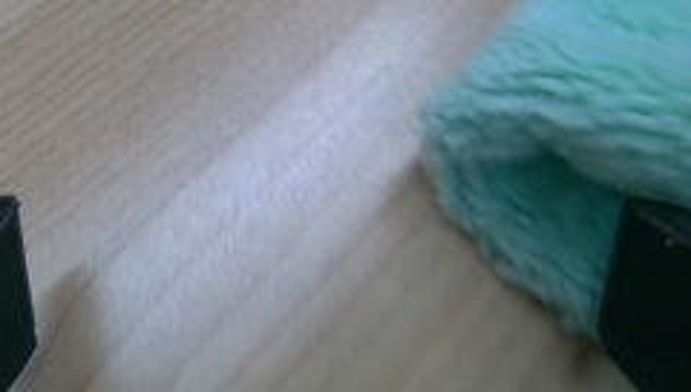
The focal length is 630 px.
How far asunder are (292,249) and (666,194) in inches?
2.32

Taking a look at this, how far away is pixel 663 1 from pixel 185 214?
0.090 metres

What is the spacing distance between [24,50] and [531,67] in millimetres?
94

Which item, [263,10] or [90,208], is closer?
[90,208]

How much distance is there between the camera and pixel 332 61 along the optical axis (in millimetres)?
129

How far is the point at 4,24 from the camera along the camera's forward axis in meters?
0.120

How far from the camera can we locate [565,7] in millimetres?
109

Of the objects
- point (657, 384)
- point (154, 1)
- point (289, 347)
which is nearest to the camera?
point (657, 384)

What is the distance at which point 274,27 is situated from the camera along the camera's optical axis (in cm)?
13.0

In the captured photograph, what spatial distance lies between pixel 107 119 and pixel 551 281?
84 millimetres

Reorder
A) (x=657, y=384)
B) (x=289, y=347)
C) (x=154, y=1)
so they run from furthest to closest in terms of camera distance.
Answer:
(x=154, y=1) > (x=289, y=347) > (x=657, y=384)

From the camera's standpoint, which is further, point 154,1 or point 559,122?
point 154,1

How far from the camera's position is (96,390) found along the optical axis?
9.9 centimetres

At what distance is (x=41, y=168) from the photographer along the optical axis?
0.365 feet

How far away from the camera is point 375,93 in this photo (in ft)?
0.420

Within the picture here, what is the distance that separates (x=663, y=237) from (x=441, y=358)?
4.3cm

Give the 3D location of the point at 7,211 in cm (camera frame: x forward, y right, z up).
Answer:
(7.9, -4.6, -0.2)

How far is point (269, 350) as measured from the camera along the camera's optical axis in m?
0.107

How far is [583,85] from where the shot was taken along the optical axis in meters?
0.093

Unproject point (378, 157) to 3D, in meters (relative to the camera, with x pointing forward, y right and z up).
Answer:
(0.123, 0.006, 0.007)

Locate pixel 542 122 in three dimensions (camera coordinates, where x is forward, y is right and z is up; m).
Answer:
(0.095, 0.028, 0.010)

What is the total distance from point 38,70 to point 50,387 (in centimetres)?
6.1

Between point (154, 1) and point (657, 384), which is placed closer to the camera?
point (657, 384)
